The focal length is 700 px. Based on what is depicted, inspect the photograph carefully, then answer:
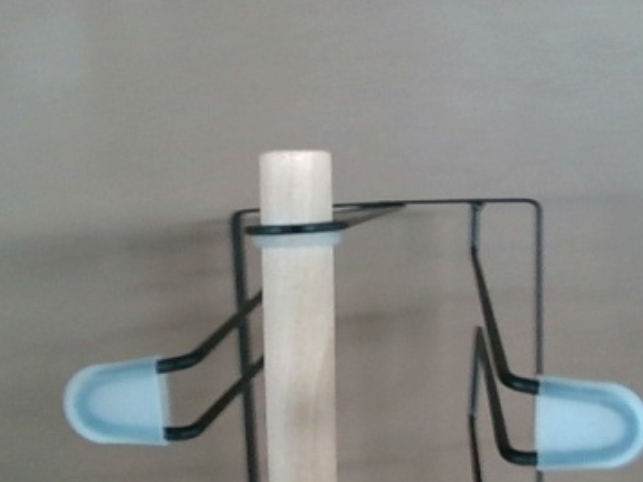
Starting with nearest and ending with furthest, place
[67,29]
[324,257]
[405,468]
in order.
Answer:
[324,257]
[67,29]
[405,468]

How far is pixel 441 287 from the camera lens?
40.1 cm

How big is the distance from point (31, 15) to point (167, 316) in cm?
17.6

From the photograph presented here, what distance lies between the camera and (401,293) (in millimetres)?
402

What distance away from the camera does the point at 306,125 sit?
0.39 meters

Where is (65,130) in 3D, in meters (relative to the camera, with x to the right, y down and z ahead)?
(-0.138, -0.059, 0.390)

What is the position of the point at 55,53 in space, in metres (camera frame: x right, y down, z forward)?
(-0.141, -0.099, 0.384)

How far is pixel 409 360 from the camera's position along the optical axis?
40.8 centimetres

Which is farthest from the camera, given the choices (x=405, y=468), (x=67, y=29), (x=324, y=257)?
(x=405, y=468)

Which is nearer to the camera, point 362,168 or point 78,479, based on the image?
point 362,168

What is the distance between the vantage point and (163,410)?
0.17m

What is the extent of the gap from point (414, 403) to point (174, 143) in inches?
8.01

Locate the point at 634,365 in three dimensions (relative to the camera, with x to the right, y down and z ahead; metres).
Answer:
(0.188, 0.075, 0.407)

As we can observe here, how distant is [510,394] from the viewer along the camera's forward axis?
40.9cm

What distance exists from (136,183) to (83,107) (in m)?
0.05

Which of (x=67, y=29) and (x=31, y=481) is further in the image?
(x=31, y=481)

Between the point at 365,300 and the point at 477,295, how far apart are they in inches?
2.56

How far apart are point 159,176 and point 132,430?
24.8 cm

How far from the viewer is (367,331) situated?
0.41 metres

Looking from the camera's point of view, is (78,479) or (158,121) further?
(78,479)

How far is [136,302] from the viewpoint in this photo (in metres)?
0.40

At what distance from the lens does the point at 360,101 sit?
38.7 centimetres
